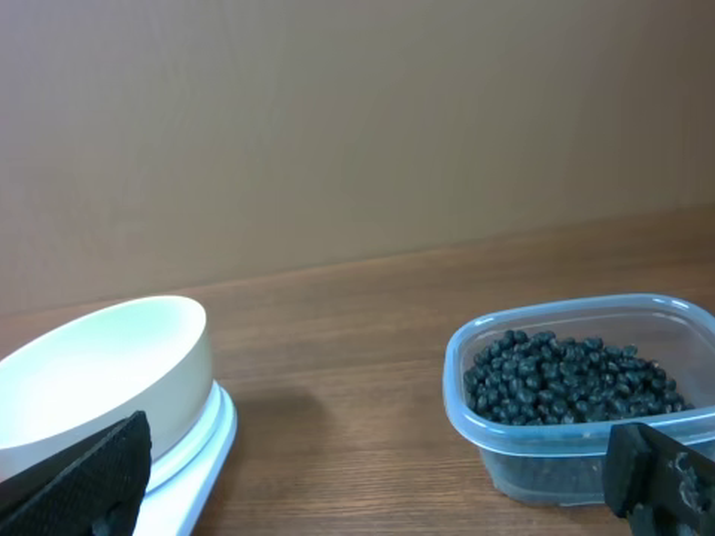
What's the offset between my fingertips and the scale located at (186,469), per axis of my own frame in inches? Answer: Left 5.3 inches, down 7.4 inches, forward 6.5 inches.
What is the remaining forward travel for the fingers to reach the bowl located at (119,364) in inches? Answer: 10.3 inches.
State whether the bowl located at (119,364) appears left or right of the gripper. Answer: Left.
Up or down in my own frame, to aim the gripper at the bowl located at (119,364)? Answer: Down.
